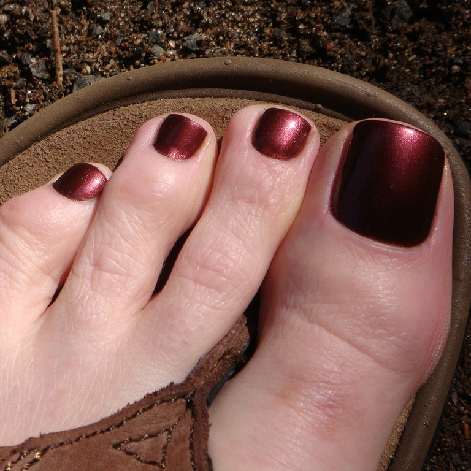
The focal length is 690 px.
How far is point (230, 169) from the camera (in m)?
0.089
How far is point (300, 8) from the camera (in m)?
0.105
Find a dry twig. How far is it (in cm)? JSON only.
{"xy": [57, 45], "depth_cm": 10.8}
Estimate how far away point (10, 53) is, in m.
0.110
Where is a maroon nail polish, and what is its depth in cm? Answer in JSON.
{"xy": [389, 183], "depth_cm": 8.2}
